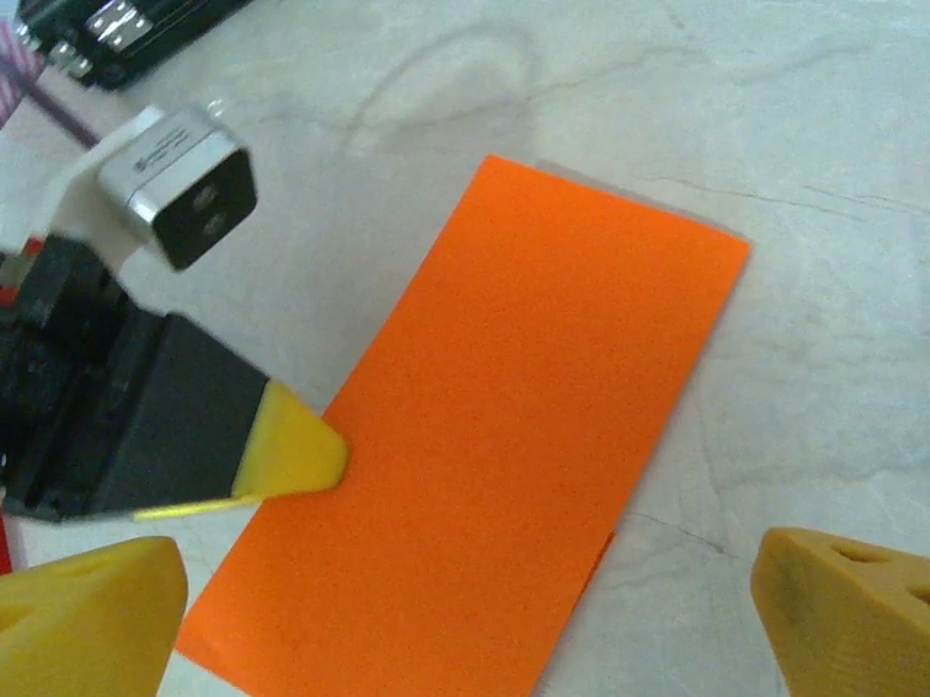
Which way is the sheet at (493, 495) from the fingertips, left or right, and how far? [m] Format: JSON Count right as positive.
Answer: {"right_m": 0.010}
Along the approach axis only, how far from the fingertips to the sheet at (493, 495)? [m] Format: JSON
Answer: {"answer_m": 0.081}
